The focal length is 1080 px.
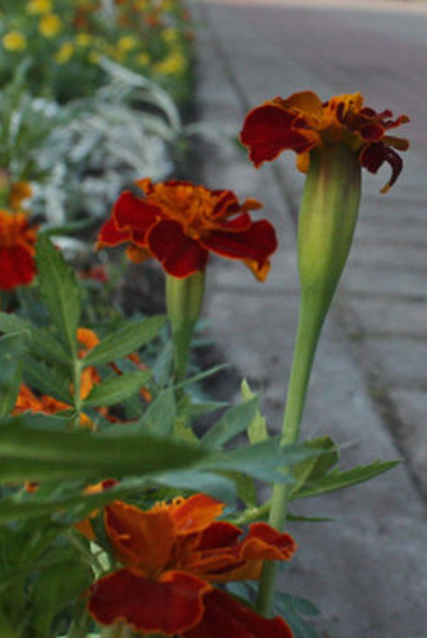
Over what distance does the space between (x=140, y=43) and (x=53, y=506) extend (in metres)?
4.33

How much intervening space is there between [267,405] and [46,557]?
123 centimetres

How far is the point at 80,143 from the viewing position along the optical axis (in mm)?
2647

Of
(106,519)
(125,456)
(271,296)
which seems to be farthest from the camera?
(271,296)

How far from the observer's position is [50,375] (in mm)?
627

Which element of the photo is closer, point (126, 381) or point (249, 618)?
point (249, 618)

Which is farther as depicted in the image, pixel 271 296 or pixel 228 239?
pixel 271 296

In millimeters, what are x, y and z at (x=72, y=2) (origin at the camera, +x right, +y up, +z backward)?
(-634, 1421, -4749)

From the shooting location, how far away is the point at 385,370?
1.88 meters

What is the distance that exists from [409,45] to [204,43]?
2.04 metres

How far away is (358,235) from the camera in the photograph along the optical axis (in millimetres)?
2807

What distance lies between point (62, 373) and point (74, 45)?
299 centimetres

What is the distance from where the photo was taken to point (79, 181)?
2.61 m

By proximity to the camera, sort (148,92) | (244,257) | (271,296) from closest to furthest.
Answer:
1. (244,257)
2. (271,296)
3. (148,92)

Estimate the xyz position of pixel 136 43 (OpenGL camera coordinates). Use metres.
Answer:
(-0.31, 1.12, -4.32)

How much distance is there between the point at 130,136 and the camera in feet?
9.26

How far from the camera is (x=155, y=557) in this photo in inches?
17.7

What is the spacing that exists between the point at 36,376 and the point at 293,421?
157 millimetres

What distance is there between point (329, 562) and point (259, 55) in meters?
6.08

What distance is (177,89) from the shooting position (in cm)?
397

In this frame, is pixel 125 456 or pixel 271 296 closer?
pixel 125 456

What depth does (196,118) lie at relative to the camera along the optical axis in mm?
4075

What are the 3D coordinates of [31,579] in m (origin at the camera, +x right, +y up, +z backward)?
(-0.08, -0.12, -0.51)
